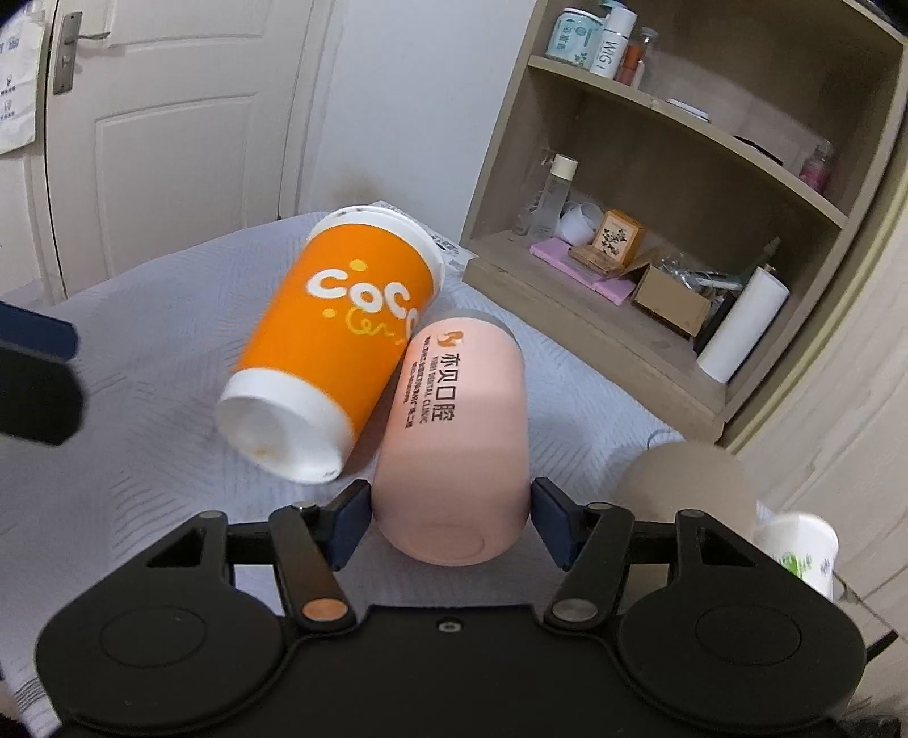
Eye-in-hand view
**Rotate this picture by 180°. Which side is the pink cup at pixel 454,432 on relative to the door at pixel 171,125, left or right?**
Left

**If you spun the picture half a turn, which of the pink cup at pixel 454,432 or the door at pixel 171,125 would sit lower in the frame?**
The door

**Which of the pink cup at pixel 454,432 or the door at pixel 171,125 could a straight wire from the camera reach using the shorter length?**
The pink cup

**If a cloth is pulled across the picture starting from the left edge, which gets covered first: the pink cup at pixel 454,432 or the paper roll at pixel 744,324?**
The pink cup

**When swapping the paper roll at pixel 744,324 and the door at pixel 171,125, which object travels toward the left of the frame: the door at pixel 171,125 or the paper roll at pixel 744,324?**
The paper roll

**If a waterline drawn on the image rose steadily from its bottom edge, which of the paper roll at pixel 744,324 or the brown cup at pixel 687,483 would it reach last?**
The paper roll

